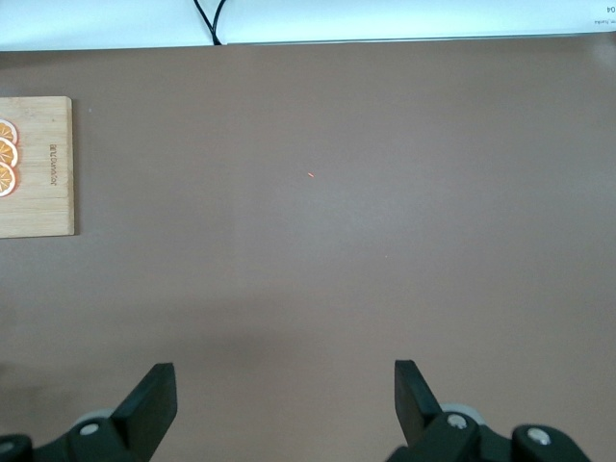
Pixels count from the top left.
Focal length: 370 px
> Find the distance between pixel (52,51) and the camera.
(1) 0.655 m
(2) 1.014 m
1
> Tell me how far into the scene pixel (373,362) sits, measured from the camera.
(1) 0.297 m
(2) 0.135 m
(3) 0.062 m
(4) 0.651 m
4
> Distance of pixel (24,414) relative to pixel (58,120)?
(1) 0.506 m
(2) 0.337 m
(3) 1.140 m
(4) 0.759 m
1
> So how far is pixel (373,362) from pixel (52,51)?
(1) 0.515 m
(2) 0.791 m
2
